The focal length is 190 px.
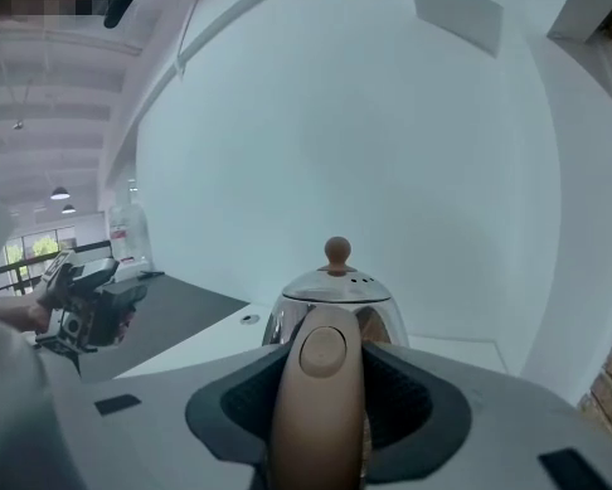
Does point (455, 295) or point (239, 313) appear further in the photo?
point (239, 313)

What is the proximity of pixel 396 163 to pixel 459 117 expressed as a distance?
0.583 ft

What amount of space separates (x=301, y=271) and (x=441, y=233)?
395 mm

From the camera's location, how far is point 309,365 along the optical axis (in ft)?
0.278

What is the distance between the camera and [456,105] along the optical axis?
0.921 feet

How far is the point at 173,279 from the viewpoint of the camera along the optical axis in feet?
3.619

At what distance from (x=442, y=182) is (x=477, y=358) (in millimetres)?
407

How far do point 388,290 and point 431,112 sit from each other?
0.435m

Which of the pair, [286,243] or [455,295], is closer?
[455,295]

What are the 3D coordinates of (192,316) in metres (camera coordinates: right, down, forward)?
(-0.431, 0.266, 0.640)

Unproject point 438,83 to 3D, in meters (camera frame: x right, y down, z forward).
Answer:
(0.289, -0.368, 0.288)

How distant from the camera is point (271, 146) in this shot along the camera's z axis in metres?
0.561

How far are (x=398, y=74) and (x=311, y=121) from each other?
25.8 cm

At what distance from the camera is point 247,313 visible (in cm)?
64.8

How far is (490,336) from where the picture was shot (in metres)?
0.303

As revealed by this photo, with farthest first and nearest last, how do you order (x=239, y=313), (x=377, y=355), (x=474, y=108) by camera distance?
(x=239, y=313) → (x=474, y=108) → (x=377, y=355)

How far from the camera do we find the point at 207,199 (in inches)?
30.51

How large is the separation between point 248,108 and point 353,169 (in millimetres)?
465

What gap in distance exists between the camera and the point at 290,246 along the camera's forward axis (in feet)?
1.911

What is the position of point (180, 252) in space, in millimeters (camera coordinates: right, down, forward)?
(-718, 42, 995)

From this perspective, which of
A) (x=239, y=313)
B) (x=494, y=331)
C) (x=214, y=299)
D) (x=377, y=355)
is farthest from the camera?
(x=214, y=299)

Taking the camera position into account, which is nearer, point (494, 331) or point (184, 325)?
point (494, 331)

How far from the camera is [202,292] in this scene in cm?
86.4
